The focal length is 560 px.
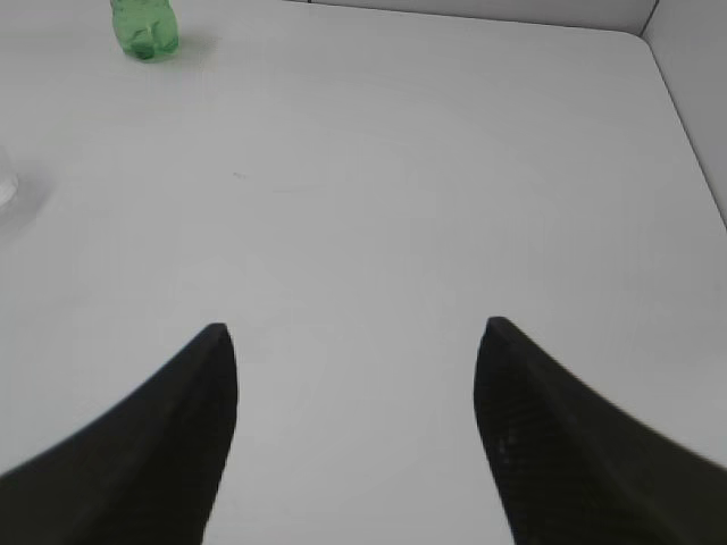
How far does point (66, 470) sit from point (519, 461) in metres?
0.07

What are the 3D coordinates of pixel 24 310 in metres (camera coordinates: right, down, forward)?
(-0.232, 0.040, 0.382)

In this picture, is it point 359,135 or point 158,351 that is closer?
point 158,351

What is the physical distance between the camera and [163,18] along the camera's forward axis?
55.0 cm

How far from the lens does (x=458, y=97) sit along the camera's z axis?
1.817ft

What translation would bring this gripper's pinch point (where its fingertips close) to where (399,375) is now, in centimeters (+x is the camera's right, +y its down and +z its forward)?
(2.3, 5.5, 24.3)

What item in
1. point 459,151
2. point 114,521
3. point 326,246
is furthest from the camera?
point 459,151

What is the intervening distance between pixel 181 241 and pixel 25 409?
149 millimetres

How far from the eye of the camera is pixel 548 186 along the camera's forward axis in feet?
1.58

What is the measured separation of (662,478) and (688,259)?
1.410ft

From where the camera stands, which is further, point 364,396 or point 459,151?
point 459,151

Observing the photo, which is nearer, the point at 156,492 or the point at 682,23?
the point at 156,492

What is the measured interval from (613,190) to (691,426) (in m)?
0.21

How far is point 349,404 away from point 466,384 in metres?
0.08

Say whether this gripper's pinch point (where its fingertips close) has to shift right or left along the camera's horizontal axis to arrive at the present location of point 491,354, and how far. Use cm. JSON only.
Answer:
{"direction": "right", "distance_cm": 2.6}

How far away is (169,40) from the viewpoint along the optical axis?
22.26 inches

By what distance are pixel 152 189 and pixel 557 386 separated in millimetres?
427

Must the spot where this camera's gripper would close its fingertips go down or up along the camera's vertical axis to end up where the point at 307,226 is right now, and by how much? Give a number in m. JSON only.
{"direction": "up", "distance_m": 0.045}

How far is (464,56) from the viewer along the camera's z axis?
0.60 metres

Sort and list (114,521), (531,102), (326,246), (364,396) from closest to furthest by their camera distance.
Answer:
(114,521)
(364,396)
(326,246)
(531,102)

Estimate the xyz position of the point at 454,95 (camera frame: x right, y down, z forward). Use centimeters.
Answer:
(8.8, -15.5, 55.5)

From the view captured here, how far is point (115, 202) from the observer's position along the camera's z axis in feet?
1.46

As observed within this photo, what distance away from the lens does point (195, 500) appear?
0.309ft

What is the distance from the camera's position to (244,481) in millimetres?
320

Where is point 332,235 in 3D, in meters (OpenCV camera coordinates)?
(-0.026, -0.013, 0.435)

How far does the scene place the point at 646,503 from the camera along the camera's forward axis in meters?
0.06

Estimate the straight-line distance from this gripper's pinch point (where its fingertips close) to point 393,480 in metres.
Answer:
0.23
